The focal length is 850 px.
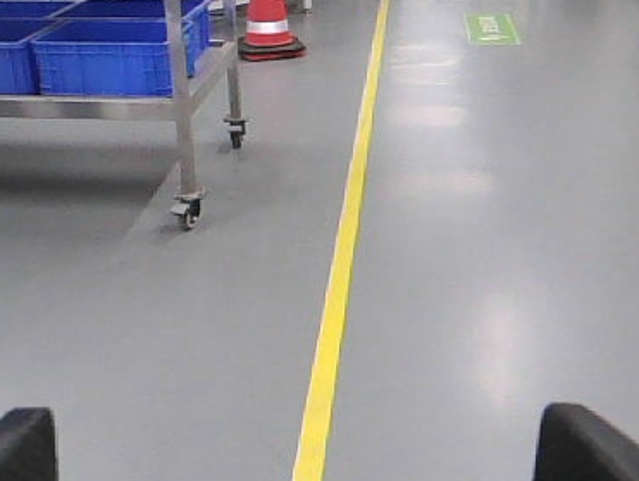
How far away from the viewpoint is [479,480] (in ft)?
5.113

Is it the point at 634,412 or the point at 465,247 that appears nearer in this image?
the point at 634,412

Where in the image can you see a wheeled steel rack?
(179, 76)

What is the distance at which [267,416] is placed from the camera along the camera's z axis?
1761mm

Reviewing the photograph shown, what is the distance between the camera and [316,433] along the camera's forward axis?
1696 mm

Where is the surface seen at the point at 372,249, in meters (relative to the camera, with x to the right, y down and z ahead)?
(0.156, 0.027, 2.487)

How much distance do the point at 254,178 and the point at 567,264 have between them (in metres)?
1.121

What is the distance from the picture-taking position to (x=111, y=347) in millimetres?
2016

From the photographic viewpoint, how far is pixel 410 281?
2.281m

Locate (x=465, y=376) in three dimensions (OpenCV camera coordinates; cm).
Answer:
(32.1, 30.1, 187.3)

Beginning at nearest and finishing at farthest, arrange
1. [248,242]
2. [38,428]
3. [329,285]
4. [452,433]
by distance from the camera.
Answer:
[38,428]
[452,433]
[329,285]
[248,242]

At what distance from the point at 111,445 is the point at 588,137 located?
266.8cm

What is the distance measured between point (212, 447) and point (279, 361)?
0.335 meters

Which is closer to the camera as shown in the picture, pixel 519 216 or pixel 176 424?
pixel 176 424

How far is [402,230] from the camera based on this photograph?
2583 millimetres

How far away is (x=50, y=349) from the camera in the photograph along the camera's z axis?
2.001 m

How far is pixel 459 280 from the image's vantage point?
2.289 m

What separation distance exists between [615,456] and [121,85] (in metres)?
2.498
